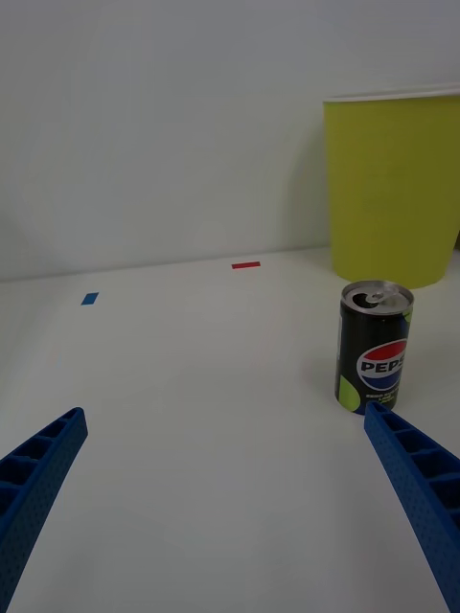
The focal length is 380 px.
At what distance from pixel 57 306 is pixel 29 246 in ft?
0.487

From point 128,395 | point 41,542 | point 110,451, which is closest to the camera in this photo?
point 41,542

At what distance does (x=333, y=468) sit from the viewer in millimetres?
273

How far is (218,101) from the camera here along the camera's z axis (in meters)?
0.530

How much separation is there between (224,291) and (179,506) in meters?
0.332

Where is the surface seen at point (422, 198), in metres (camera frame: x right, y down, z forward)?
(0.221, -0.126, 0.428)

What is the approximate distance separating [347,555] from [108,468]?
181mm

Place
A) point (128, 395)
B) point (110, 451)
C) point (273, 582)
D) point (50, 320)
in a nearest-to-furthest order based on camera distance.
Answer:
point (273, 582)
point (110, 451)
point (128, 395)
point (50, 320)

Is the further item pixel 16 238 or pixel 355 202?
pixel 16 238

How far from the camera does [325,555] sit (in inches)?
8.66

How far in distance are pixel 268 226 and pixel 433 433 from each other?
425 millimetres

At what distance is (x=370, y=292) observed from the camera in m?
0.294

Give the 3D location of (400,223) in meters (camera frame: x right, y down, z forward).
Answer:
(0.207, -0.102, 0.451)

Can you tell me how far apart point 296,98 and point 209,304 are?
0.319m

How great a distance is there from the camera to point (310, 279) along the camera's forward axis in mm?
554

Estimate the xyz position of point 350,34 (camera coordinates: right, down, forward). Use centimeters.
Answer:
(16.2, -36.5, 49.7)

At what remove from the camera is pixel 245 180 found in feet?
1.935

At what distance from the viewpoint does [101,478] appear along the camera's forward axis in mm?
286

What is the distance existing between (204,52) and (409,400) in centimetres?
49.5

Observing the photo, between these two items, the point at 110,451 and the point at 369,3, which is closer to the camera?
the point at 110,451

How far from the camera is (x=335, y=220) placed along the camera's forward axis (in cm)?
51.6

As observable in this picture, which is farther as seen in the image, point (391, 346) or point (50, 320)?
point (50, 320)

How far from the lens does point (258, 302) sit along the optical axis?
1.673ft
